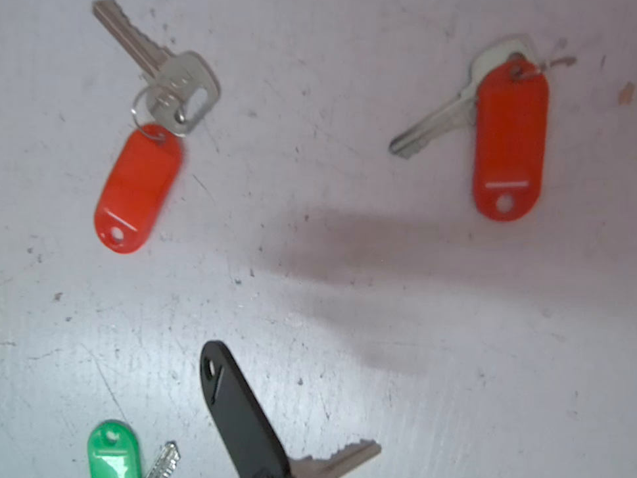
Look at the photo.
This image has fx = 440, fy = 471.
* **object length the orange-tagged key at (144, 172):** 0.049 metres
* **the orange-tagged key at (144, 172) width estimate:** 0.023 metres
